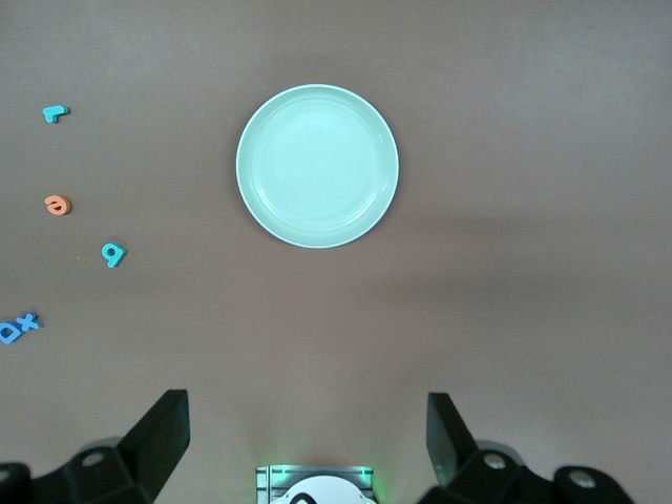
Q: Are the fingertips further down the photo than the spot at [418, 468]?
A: no
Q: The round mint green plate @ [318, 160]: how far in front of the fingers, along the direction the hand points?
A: 14 inches
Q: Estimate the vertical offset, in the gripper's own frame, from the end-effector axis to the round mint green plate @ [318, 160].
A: 5 inches up
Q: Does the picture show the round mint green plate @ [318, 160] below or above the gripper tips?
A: above
